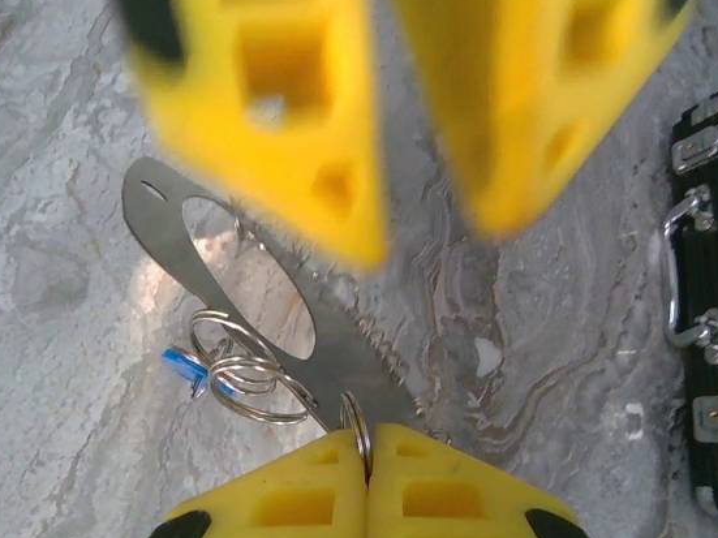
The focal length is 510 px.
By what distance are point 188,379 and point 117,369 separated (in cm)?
2.9

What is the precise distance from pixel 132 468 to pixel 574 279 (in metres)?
0.271

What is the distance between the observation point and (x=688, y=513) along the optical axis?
306 mm

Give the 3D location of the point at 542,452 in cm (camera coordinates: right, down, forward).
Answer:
(10.1, 10.1, 28.0)

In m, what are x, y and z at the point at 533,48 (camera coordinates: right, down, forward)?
(0.022, -0.028, 0.064)

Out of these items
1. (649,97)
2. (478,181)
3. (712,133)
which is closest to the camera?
(478,181)

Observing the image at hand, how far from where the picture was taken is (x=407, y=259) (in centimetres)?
28.4

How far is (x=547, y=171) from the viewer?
0.073 m

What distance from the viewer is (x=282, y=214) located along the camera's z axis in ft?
0.200

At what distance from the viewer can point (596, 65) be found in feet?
0.229

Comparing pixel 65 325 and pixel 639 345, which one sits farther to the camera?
pixel 639 345

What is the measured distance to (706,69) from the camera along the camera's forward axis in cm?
47.8

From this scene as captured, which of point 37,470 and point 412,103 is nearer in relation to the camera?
point 37,470

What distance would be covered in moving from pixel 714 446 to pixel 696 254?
0.418 ft

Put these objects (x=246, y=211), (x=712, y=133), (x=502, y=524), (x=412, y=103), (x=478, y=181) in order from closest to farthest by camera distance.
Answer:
(x=502, y=524) → (x=478, y=181) → (x=246, y=211) → (x=412, y=103) → (x=712, y=133)

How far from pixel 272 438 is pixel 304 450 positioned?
0.514 ft

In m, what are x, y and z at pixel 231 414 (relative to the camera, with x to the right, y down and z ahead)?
(-0.056, 0.064, 0.225)

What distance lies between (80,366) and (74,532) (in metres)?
0.062

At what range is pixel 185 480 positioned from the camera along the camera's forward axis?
0.210m

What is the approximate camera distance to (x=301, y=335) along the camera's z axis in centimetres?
24.8

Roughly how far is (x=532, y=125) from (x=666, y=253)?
0.359 meters

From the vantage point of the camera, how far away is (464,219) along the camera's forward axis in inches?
12.15

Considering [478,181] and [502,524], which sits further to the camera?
[478,181]
